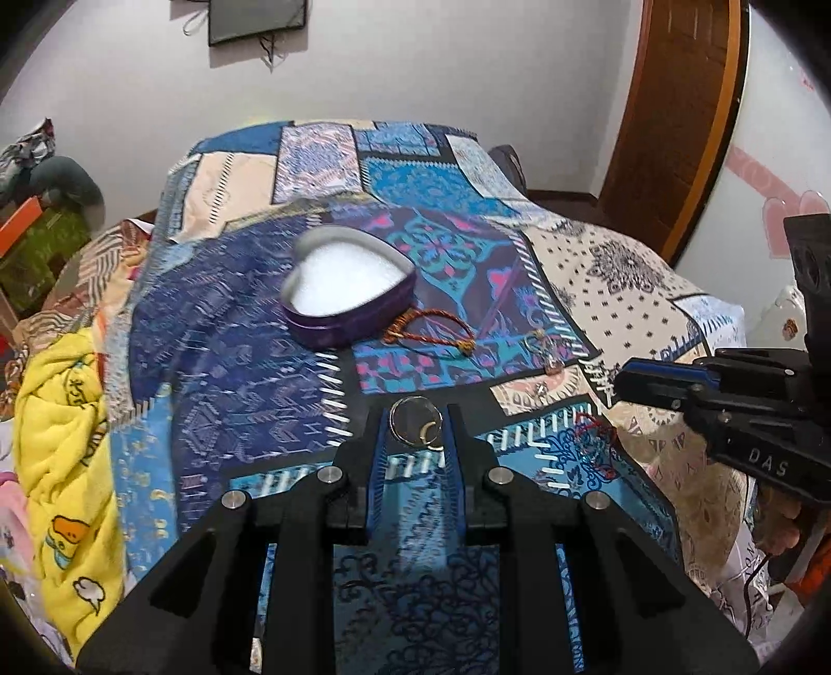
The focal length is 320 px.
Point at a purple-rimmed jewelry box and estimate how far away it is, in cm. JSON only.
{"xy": [356, 324], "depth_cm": 21.3}
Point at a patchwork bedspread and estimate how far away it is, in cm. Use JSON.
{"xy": [217, 402], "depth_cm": 17.5}
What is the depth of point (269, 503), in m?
0.067
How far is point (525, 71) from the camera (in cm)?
116.0
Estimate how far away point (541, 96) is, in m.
1.290
